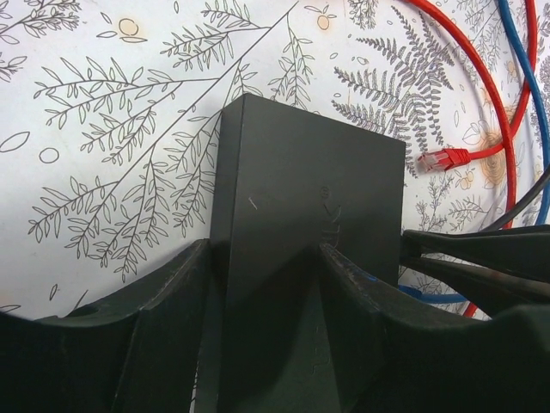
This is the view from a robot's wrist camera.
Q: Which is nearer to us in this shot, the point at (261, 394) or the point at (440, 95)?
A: The point at (261, 394) is nearer.
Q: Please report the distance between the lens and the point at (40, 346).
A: 4.3 centimetres, roughly.
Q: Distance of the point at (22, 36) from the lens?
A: It's about 12.5 centimetres away.
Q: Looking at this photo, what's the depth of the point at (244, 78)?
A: Roughly 16.9 centimetres from the viewpoint.
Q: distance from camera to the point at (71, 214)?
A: Estimated at 13.1 centimetres.
